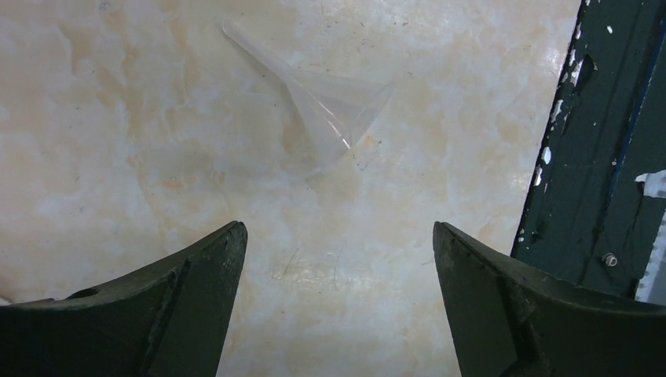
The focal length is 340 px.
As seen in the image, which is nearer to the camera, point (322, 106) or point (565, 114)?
point (322, 106)

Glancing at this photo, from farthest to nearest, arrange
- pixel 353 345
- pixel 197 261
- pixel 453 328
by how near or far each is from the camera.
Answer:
pixel 353 345, pixel 453 328, pixel 197 261

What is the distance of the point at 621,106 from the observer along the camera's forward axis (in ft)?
0.795

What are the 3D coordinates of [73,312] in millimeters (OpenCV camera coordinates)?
(-42, 20, 53)

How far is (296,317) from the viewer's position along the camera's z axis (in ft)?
0.782

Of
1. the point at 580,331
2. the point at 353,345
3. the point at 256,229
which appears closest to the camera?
the point at 580,331

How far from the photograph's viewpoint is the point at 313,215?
0.227 meters

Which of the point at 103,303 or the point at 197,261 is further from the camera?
the point at 197,261

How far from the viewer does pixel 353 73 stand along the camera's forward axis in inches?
8.47

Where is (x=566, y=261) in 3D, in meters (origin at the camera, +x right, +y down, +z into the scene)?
(0.176, 0.057, 0.259)

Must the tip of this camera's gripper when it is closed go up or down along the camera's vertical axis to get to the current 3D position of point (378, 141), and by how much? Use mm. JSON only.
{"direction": "up", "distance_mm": 50}

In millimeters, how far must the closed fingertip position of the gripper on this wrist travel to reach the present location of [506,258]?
69

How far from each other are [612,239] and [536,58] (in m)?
0.152

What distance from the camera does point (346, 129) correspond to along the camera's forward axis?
0.221 m

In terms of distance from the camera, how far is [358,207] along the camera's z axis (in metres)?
0.231

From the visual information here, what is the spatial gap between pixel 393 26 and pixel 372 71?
0.101 ft

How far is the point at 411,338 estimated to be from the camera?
255mm

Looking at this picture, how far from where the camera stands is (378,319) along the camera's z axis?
248 millimetres

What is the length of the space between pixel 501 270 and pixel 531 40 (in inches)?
7.99

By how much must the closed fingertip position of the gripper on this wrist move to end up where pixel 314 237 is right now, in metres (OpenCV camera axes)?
(-0.016, 0.014, 0.081)

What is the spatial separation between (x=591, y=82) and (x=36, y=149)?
0.362 m

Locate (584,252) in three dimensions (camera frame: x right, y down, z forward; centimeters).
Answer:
(19.0, 4.9, 25.9)

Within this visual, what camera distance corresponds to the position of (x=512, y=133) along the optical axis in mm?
238

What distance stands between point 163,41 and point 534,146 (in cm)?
25.3

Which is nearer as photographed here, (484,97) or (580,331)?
(580,331)

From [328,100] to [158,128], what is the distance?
10.5 cm

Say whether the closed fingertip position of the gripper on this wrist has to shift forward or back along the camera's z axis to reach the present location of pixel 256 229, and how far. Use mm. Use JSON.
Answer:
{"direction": "forward", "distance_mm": 74}
